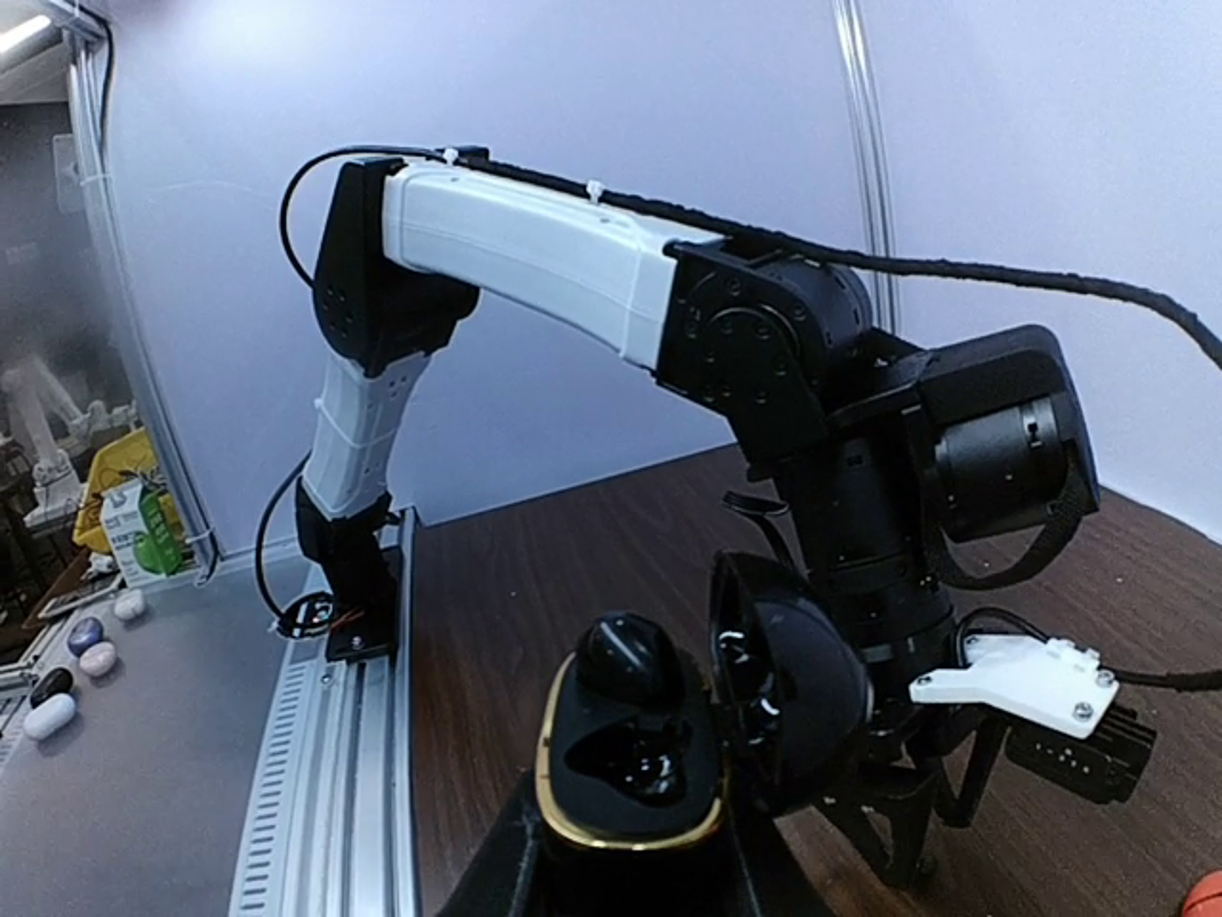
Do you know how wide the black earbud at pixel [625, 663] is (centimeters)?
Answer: That'd be about 1.4 cm.
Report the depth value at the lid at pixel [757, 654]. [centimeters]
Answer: 8.9 cm.
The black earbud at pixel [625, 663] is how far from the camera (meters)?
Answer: I'd estimate 0.086 m.
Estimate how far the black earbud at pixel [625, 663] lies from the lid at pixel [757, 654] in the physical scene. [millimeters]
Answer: My estimate is 19 mm.
